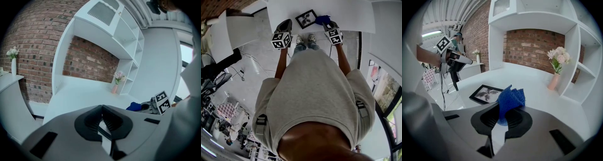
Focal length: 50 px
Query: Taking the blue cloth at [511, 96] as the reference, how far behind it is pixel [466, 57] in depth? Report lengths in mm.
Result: Roughly 95 millimetres.
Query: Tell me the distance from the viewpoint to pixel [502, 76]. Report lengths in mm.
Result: The depth is 427 millimetres.
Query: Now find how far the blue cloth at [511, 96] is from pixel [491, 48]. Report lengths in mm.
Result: The distance is about 528 millimetres.
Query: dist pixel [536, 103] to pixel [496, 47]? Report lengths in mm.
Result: They're about 626 millimetres apart.
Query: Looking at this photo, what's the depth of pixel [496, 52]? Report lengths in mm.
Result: Estimated at 528 millimetres.
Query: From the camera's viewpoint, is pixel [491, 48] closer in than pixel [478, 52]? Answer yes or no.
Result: Yes.
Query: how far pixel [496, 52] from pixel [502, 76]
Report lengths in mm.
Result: Around 319 millimetres, point to point.
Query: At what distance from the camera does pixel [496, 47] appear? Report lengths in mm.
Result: 500 millimetres or so.
